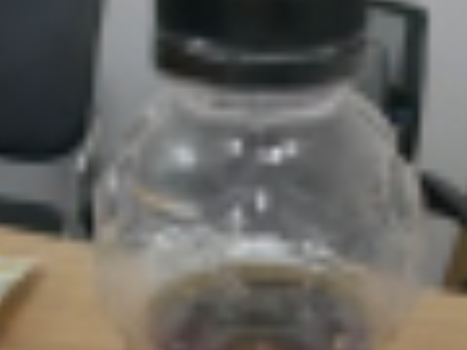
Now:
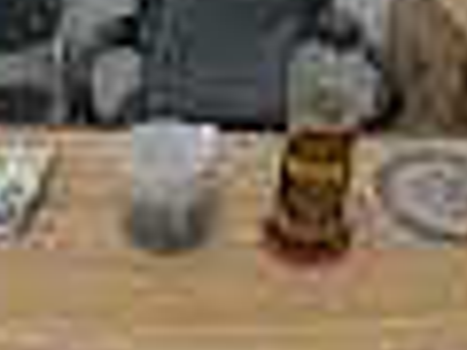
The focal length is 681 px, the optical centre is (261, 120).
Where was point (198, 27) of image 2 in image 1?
hidden
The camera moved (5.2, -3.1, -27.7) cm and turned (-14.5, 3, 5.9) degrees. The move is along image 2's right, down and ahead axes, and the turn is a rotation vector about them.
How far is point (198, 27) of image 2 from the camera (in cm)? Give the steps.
Same point in image 1: hidden, so can't triangulate
Depth by eye ~ 131.4 cm
